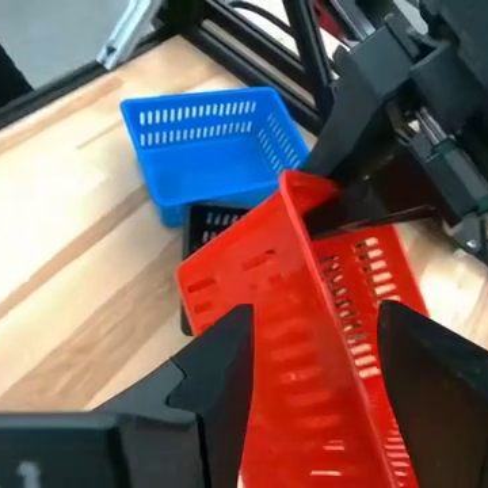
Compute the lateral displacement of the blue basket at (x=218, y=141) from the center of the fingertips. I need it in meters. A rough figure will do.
0.07m to the left
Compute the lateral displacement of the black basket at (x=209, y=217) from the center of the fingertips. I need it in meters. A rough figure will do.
0.06m to the left
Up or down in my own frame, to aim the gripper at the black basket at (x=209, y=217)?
down
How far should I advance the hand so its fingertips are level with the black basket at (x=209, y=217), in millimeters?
251mm
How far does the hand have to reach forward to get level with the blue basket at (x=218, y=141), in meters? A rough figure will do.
0.37m
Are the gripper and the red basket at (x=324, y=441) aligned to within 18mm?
no
